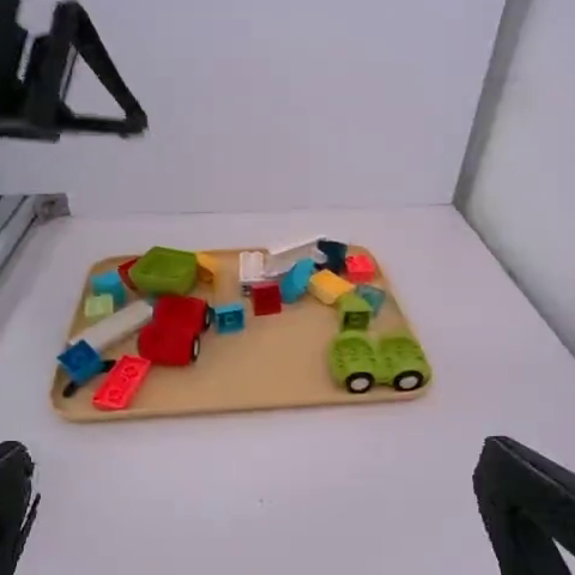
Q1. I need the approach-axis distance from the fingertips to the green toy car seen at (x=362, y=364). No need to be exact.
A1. ~31 centimeters

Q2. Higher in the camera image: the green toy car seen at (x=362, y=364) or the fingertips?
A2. The green toy car seen at (x=362, y=364)

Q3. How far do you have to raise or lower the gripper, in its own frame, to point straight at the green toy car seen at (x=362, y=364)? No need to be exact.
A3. 19 centimeters down

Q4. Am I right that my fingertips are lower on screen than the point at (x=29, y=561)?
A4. No

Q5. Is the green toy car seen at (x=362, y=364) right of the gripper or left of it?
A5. Right

